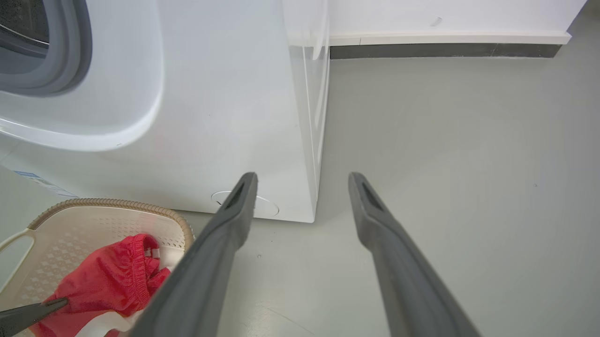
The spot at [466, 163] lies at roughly 47.9 cm from the camera.
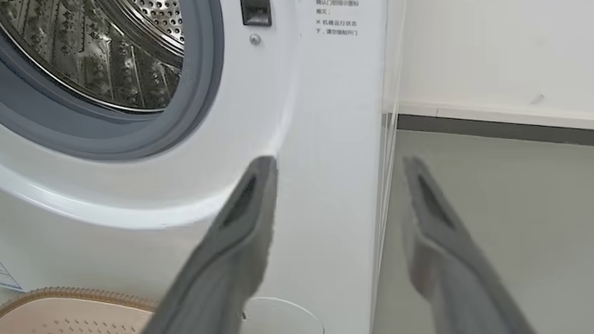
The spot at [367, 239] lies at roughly 41.8 cm from the camera.
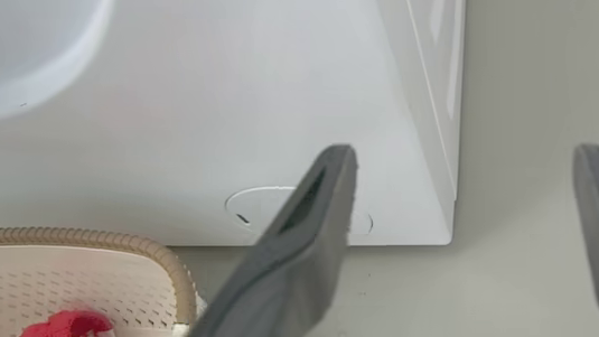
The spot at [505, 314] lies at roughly 43.9 cm from the camera.
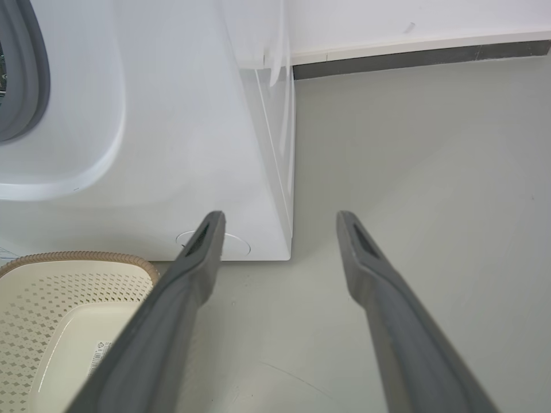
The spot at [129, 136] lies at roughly 25.5 cm from the camera.
